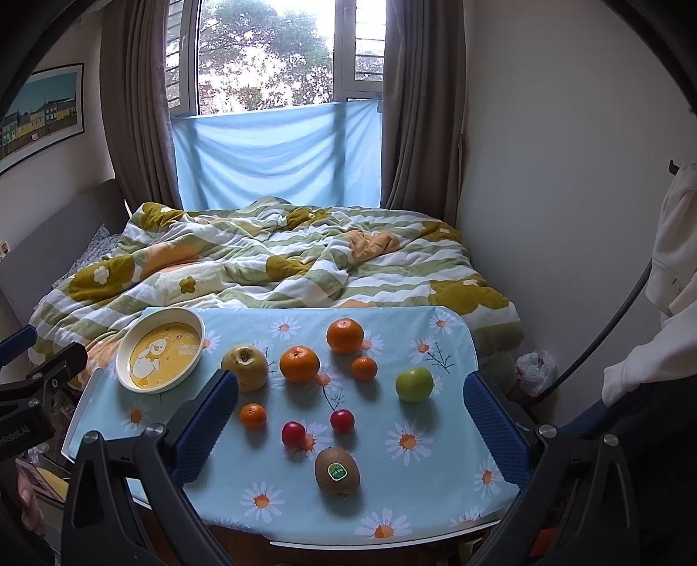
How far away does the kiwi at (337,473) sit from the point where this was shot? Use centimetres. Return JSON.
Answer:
{"value_cm": 24.9}
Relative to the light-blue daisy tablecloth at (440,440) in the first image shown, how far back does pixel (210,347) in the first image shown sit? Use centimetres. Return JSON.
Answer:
{"value_cm": 11.8}
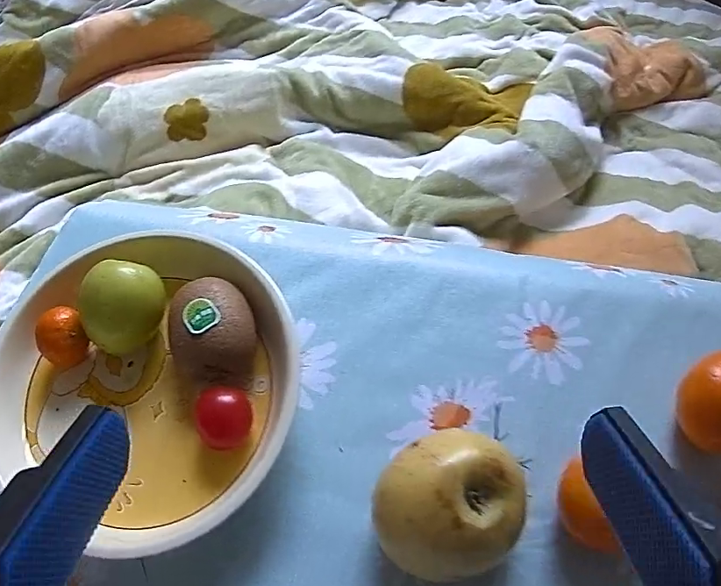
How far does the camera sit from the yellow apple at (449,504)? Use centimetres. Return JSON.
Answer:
{"value_cm": 20.4}
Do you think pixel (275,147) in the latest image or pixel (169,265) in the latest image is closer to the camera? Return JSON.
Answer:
{"value": "pixel (169,265) in the latest image"}
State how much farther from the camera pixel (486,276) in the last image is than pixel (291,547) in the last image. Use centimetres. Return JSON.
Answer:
{"value_cm": 8.6}
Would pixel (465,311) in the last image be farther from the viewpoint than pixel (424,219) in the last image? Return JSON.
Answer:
{"value": false}
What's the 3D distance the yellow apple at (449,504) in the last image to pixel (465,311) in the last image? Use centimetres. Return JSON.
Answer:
{"value_cm": 14.3}
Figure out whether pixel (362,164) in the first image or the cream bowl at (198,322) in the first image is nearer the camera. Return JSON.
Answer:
{"value": "cream bowl at (198,322) in the first image"}
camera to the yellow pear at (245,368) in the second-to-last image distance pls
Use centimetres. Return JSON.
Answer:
{"value_cm": 33.7}
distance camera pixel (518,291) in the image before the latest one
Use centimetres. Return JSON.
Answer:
{"value_cm": 87.9}
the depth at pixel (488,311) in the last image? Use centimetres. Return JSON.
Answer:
{"value_cm": 32.3}
